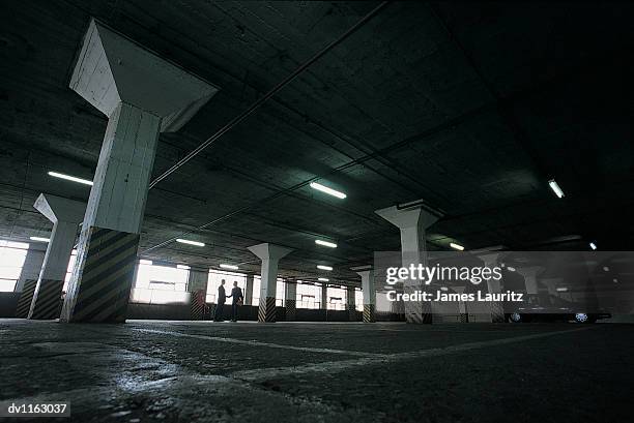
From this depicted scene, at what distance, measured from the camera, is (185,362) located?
1.69 metres

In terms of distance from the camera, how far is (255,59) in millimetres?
6660

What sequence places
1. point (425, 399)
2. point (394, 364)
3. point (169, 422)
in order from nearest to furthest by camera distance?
point (169, 422) → point (425, 399) → point (394, 364)

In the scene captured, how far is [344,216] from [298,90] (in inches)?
352

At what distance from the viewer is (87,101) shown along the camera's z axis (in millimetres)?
8031

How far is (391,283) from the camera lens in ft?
114

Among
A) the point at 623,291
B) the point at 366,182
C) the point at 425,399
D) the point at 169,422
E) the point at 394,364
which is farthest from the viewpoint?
the point at 623,291

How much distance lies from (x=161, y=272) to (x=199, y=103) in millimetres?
24721

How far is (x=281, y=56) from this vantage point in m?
6.55

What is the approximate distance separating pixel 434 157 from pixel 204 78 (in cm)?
713

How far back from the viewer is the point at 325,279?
36.6m

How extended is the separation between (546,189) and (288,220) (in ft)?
37.3

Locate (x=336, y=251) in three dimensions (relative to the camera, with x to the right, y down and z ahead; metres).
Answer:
(1.39, 2.94, 22.94)

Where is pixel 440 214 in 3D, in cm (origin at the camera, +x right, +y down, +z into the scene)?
(587, 15, 1495)

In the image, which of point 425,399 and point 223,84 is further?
point 223,84

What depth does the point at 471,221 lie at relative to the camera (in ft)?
53.1

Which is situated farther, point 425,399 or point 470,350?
point 470,350

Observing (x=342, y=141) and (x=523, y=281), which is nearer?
(x=342, y=141)

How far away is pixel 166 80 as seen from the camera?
22.6 ft

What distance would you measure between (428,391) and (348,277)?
1339 inches

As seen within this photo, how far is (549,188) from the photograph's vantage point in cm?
1213

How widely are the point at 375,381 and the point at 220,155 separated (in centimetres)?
1008

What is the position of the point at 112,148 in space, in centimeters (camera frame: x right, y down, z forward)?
(-436, -135, 671)
